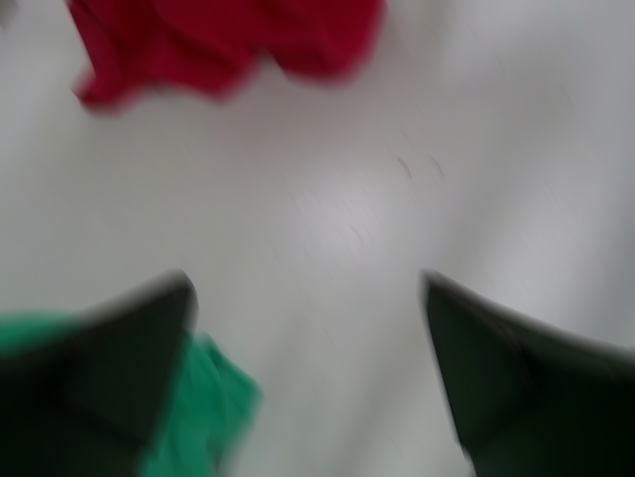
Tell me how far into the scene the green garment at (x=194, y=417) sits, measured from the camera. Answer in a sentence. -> The depth at the green garment at (x=194, y=417) is 28.3 cm.
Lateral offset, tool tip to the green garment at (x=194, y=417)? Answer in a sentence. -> For the fingers to line up with the green garment at (x=194, y=417), the hand should shift 8.6 cm left.
